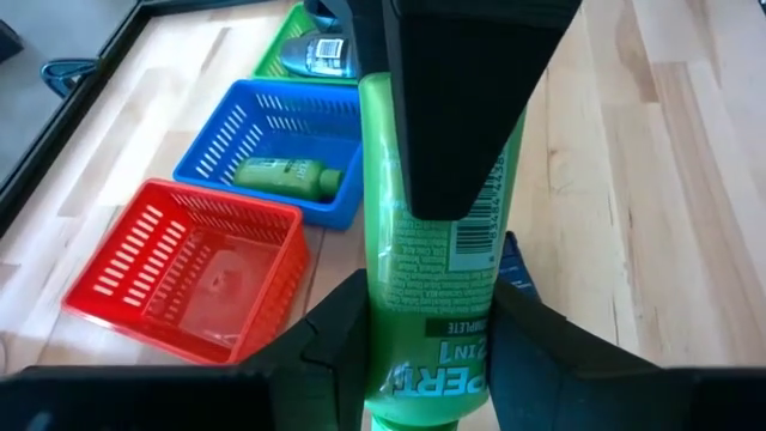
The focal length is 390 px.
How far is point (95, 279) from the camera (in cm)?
28.7
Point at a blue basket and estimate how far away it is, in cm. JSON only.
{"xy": [280, 120], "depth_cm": 38.0}
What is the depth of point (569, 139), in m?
0.32
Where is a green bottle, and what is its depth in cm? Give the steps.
Pixel: (432, 263)
Opposite edges: (366, 252), (500, 250)
Span in the image = sqrt((500 - 366)^2 + (252 - 250)^2) = 134 px
Physical span ≈ 3.0 cm
Depth = focal length * physical span / span in the image = 390 * 3.0 / 134 = 8.7 cm
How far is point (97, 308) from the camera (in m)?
0.28
